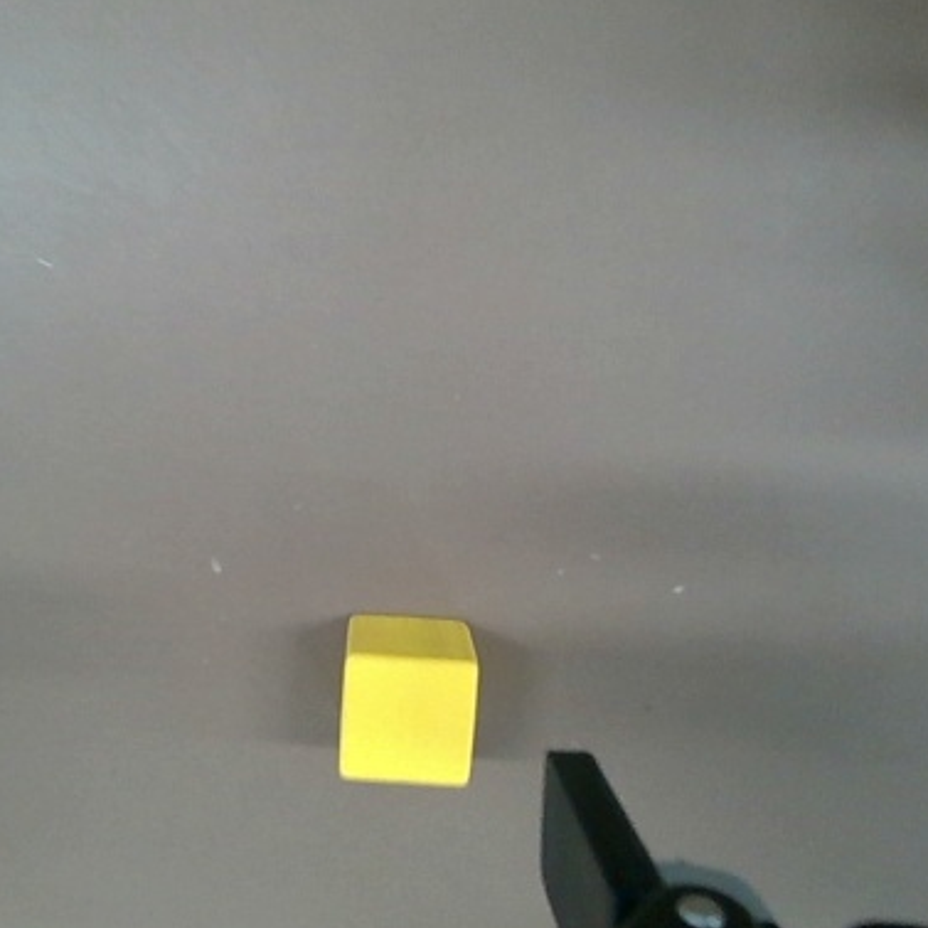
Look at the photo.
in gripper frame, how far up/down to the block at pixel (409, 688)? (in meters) down 0.059 m
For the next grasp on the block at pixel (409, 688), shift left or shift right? right
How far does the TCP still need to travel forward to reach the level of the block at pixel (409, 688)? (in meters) about 0.184 m
